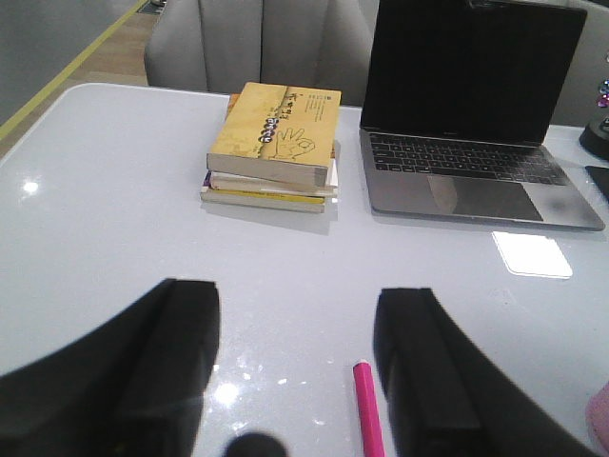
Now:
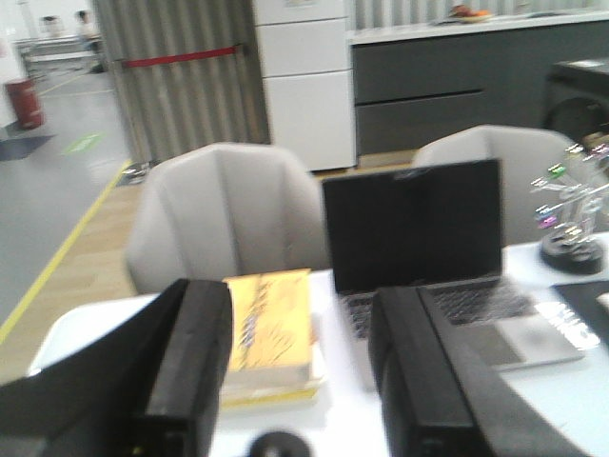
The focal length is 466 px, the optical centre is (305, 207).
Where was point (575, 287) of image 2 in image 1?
[607, 172]
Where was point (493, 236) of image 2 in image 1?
[545, 104]
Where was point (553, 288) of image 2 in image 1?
[586, 168]
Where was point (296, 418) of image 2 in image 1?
[300, 221]
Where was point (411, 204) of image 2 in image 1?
[469, 43]
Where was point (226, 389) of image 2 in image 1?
[237, 177]
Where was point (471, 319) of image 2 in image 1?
[496, 176]
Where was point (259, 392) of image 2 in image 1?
[269, 187]
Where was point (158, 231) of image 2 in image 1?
[183, 31]
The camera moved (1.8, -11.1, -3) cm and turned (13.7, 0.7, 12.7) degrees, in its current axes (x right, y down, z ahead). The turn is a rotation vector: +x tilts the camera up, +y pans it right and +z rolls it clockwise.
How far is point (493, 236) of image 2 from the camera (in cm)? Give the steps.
In image 1: (545, 104)
Lens distortion: small
With the camera's turn undone = (545, 104) rotated by (-13.7, -0.7, -12.7) degrees = (514, 169)
Disparity in y = 169 - 236 = -67 px
Pixels from centre = 169 - 207 = -38 px
Depth = (focal length * move down - pixels from centre * move ahead) / disparity = (466 * (-11.1) - (-38) * (-3)) / (-67) = (-5172.6 - 114) / (-67) = -5286.6 / (-67) = 78.9 cm
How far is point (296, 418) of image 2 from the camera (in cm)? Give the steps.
In image 1: (300, 221)
Lens distortion: small
With the camera's turn undone = (300, 221) rotated by (-13.7, -0.7, -12.7) degrees = (310, 336)
Disparity in y = 336 - 418 = -82 px
Pixels from centre = 336 - 207 = 129 px
Depth = (focal length * move down - pixels from centre * move ahead) / disparity = (466 * (-11.1) - 129 * (-3)) / (-82) = (-5172.6 - (-387)) / (-82) = -4785.6 / (-82) = 58.4 cm
